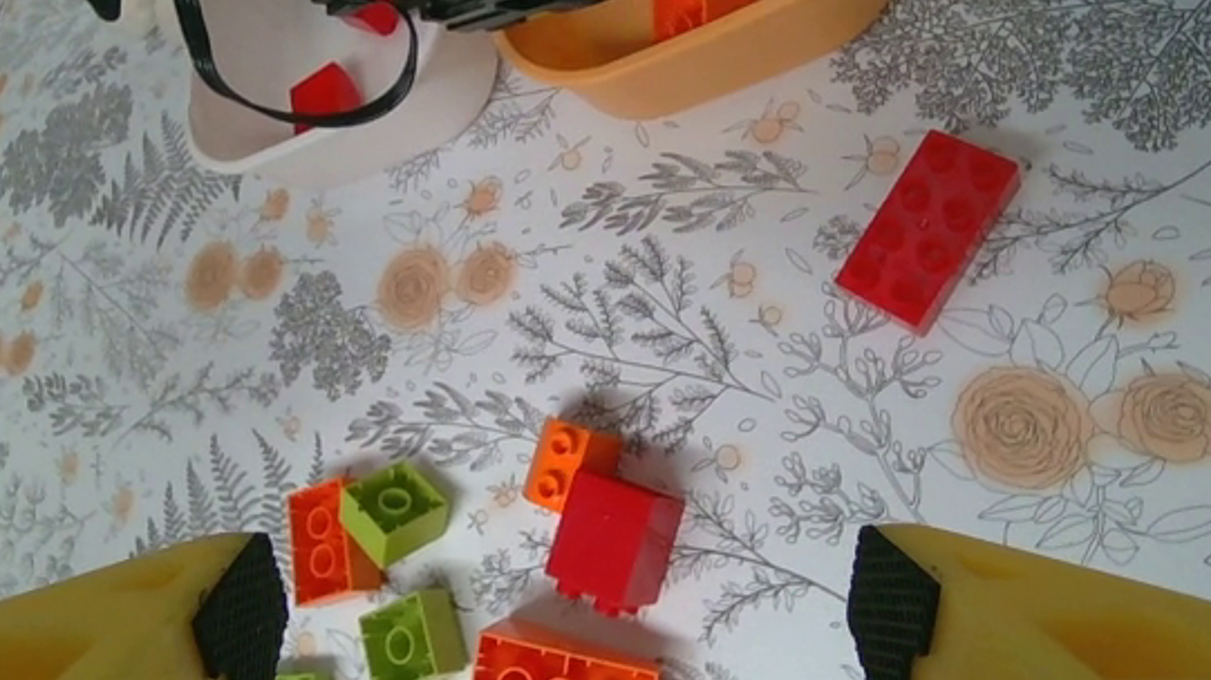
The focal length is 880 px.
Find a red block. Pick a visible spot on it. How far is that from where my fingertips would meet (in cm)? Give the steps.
Where the fingertips would meet: at (568, 569), depth ≈ 9.3 cm
Red block: at (956, 186), depth ≈ 29.0 cm
Forward = object depth - fingertip depth = 29.0 - 9.3 = 19.7 cm
Right of the fingertips ≈ 13.2 cm
Down from the fingertips ≈ -5.2 cm
Straight-line distance = √(forward² + right² + down²) = √(19.7² + 13.2² + (-5.2)²) = 24.3 cm
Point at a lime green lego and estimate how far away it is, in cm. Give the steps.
Pixel: (412, 640)
Edge pixels: (367, 656), (458, 624)
Apparent size = √((458 - 367)² + (656 - 624)²) = 96 px
Physical size ≈ 3.8 cm
Distance from the camera = focal length · physical size / apparent size = 880 · 3.8 / 96 = 34.8 cm
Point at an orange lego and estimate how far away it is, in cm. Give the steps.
Pixel: (567, 448)
Edge pixels: (559, 511), (586, 430)
Apparent size = √((586 - 559)² + (511 - 430)²) = 85 px
Physical size ≈ 3.0 cm
Distance from the camera = focal length · physical size / apparent size = 880 · 3.0 / 85 = 31.1 cm
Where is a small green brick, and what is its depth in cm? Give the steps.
Pixel: (395, 511)
Edge pixels: (352, 534), (435, 489)
Apparent size = √((435 - 352)² + (534 - 489)²) = 94 px
Physical size ≈ 3.7 cm
Distance from the camera = focal length · physical size / apparent size = 880 · 3.7 / 94 = 34.6 cm
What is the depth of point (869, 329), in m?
0.31
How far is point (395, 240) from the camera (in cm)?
43.2
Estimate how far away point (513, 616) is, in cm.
34.1
